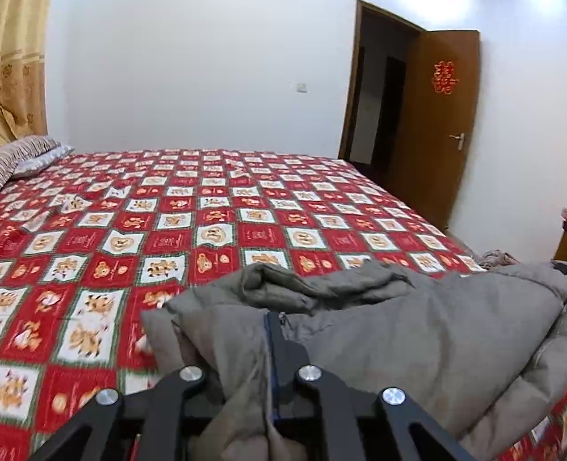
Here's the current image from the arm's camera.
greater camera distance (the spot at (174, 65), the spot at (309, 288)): The spot at (174, 65).
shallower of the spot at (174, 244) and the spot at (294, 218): The spot at (174, 244).
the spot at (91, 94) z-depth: 161.0 centimeters.
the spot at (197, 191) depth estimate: 76.8 centimeters.
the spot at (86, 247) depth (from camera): 42.7 centimeters.
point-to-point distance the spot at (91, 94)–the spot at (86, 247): 200.6 centimeters.
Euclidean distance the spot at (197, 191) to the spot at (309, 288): 54.2 centimeters.
